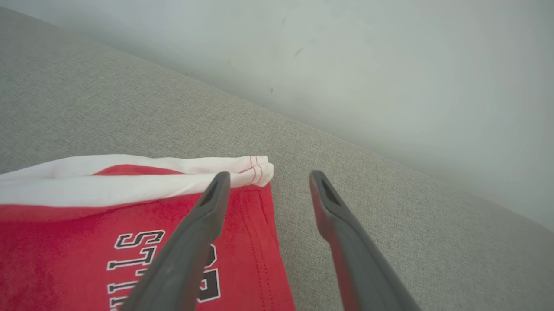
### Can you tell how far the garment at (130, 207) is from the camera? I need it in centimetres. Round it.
15 centimeters

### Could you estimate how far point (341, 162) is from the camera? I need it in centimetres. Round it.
23 centimeters

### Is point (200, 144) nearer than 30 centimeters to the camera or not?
yep

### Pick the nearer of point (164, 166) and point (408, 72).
point (164, 166)

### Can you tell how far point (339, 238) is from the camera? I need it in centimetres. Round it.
7 centimeters

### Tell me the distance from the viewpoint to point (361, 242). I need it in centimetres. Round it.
7 centimeters

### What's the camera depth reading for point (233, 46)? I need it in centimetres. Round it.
35 centimeters

